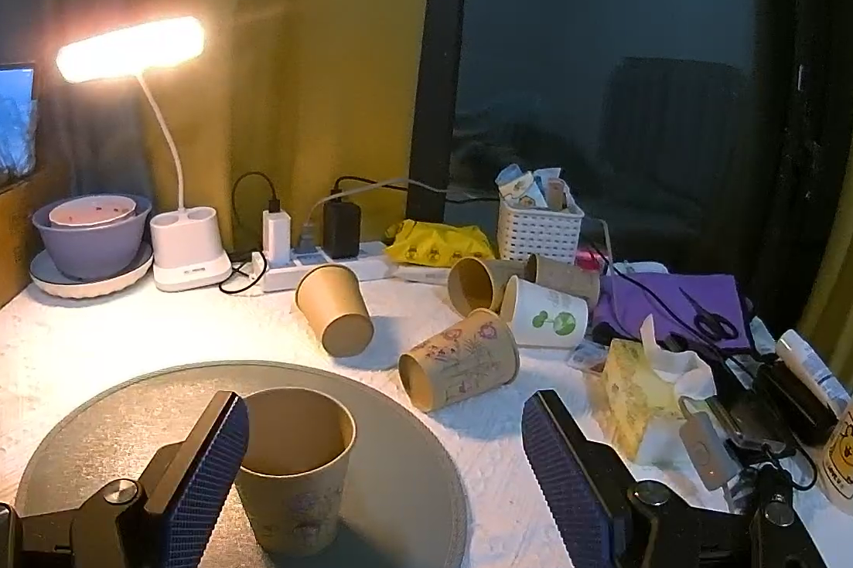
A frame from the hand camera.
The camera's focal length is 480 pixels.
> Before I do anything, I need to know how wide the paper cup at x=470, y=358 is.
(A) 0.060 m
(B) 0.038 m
(A)
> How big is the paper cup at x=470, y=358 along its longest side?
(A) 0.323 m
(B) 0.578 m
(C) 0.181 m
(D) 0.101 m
(D)
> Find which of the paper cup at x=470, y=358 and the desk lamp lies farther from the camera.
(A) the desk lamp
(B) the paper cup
(A)
